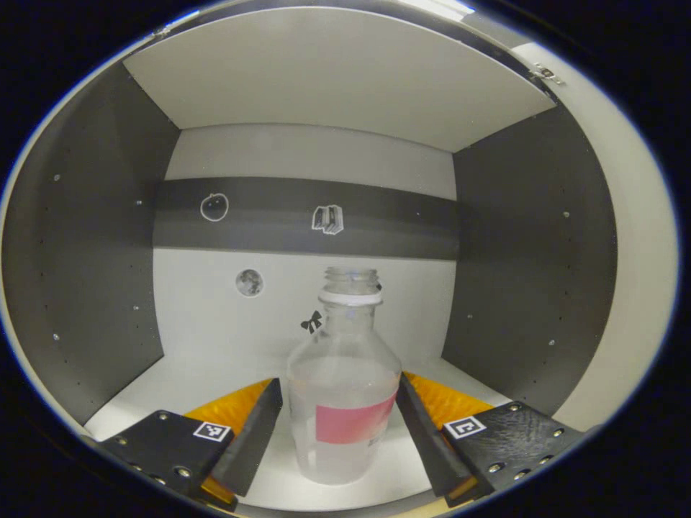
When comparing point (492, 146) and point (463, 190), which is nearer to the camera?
point (492, 146)

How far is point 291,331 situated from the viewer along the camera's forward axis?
1.017 feet

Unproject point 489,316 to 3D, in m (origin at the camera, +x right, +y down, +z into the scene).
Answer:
(0.220, 0.096, 0.291)

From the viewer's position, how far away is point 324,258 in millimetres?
318

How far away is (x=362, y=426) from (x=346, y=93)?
384 mm

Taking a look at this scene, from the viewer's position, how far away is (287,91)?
0.22 m

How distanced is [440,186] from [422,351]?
0.33m

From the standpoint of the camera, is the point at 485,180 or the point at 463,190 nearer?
the point at 485,180

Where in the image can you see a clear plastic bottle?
[340,403]

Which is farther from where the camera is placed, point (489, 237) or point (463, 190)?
point (463, 190)

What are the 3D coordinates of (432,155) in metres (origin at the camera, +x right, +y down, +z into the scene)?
(0.159, -0.212, 0.356)

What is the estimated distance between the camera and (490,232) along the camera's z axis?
0.993ft

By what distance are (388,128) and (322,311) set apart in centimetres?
34.8

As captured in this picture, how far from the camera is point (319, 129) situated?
31.6cm

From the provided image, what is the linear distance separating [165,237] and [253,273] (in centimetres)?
15.8

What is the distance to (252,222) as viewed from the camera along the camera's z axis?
29.7 centimetres

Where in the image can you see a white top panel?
[336, 72]

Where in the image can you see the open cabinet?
(84, 288)

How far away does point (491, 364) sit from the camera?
25.9 cm

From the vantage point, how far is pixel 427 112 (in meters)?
0.26
